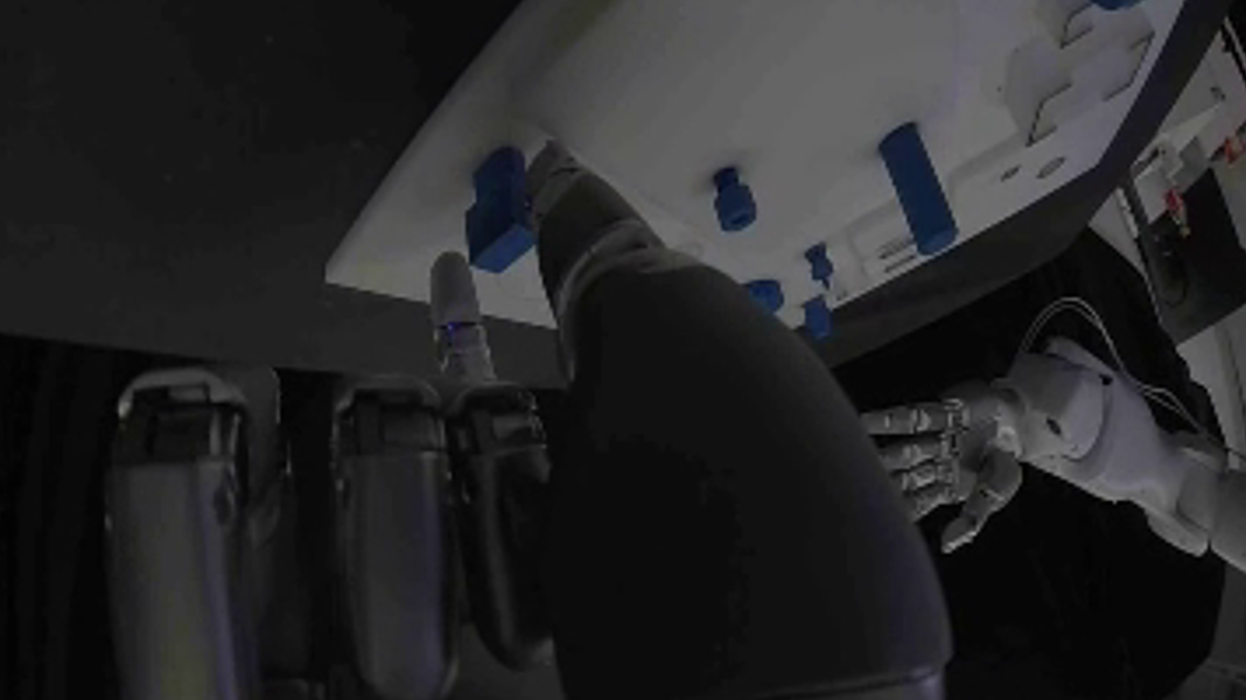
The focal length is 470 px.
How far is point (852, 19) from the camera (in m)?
0.098
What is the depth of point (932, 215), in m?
0.133
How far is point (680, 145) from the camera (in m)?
0.133
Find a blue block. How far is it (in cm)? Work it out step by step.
Pixel: (911, 169)
Edge pixels: (896, 132), (942, 249)
Apparent size = sqrt((942 - 896)**2 + (249 - 132)**2) = 126 px
Actual size ~ 3.8 cm
Distance from the camera = focal length * actual size / apparent size = 470 * 3.8 / 126 = 14.2 cm
